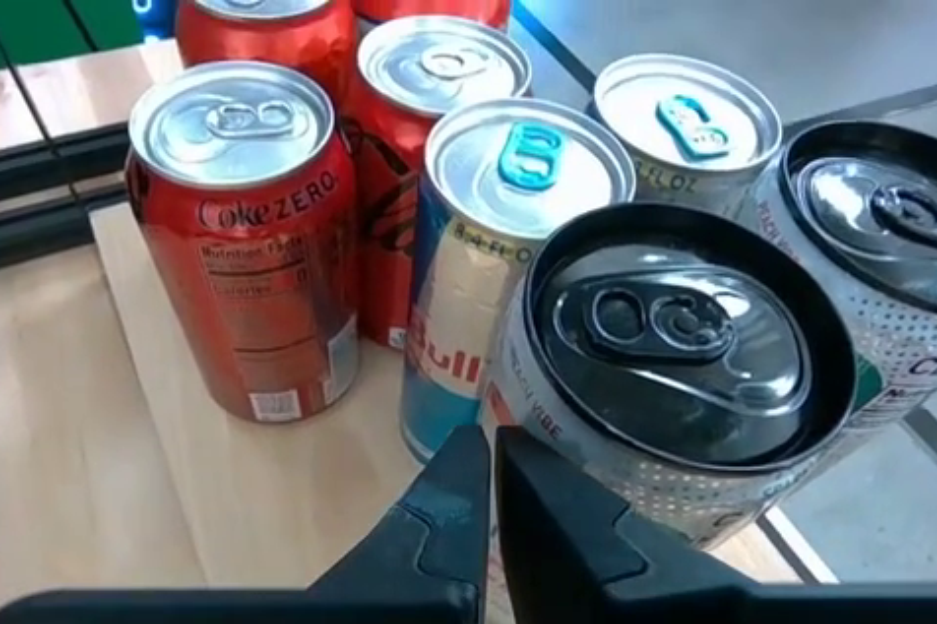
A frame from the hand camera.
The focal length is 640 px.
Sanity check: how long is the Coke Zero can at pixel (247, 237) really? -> 0.125m.
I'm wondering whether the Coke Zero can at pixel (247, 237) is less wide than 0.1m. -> Yes.
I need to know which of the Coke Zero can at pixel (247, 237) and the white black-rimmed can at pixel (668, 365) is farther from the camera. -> The Coke Zero can.
